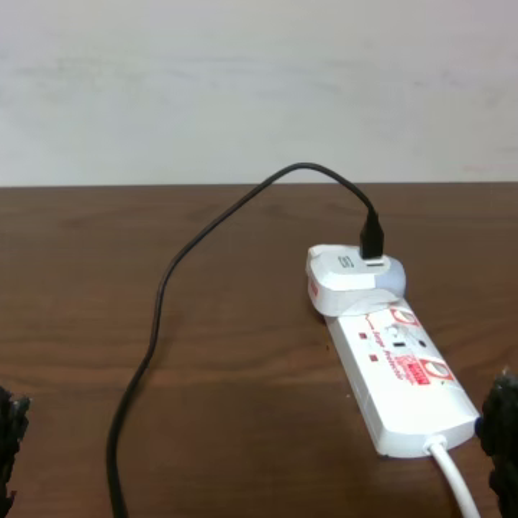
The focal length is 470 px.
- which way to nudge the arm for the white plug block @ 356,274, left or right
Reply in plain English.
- It's right for the white plug block @ 356,274.
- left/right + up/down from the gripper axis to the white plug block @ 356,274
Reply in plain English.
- Move the gripper 0.085 meters right and 0.081 meters down.
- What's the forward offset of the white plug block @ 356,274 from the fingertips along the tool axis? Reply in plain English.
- Close to 0.233 meters.
